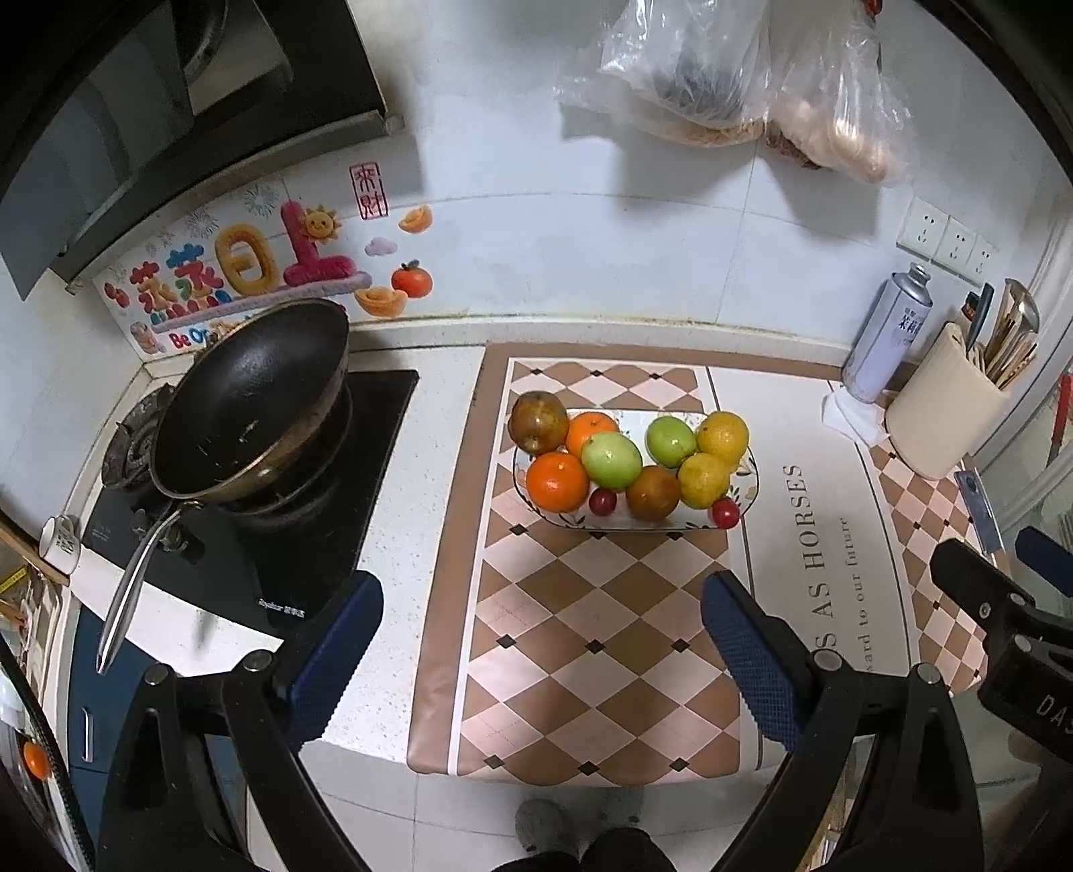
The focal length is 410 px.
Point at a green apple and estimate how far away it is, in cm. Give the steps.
Pixel: (612, 464)
Edges: (589, 438), (632, 481)
Size in pixels = √((632 − 589)² + (481 − 438)²) = 61 px
Actual size ≈ 5.9 cm
Distance from the camera = focal length × actual size / size in pixels = 410 × 5.9 / 61 = 39.7 cm
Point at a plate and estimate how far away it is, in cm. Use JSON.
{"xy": [743, 492], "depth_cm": 41.7}
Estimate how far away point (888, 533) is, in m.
0.384
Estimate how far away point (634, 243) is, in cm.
46.4
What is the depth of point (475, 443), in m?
0.495
